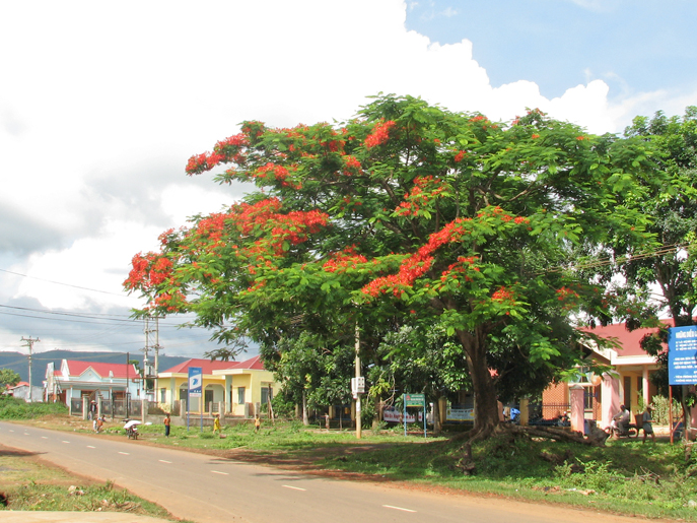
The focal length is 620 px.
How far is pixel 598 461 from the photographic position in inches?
593

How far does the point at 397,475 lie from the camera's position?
1556 cm

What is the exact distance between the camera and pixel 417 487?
13.7 metres

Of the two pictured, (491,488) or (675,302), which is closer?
(491,488)

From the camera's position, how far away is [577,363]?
1374cm

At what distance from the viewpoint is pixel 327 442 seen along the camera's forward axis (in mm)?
26238

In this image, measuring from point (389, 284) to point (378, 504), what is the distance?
4198 mm

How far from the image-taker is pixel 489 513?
10.6m

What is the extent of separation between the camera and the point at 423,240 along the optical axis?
15.6m

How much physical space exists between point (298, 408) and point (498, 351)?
19861 millimetres

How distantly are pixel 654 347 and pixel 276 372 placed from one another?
2222 cm

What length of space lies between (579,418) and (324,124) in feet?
60.7

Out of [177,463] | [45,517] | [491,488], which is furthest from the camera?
[177,463]

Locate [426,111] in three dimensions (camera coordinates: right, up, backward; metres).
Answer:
(1.64, 3.15, -13.04)

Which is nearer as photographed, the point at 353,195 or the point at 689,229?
the point at 353,195

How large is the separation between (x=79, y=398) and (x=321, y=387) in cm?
4509

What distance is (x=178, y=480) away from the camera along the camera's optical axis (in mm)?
14543

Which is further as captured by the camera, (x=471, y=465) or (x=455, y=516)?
(x=471, y=465)

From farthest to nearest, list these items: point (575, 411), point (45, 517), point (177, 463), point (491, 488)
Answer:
point (575, 411), point (177, 463), point (491, 488), point (45, 517)

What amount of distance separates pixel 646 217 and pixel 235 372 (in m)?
38.5

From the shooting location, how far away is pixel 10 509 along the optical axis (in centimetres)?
1014

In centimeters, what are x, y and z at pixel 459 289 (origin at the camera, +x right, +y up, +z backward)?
(233, -60, -1310)

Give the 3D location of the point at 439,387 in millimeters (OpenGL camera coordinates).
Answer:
(4143, -5710, -28226)
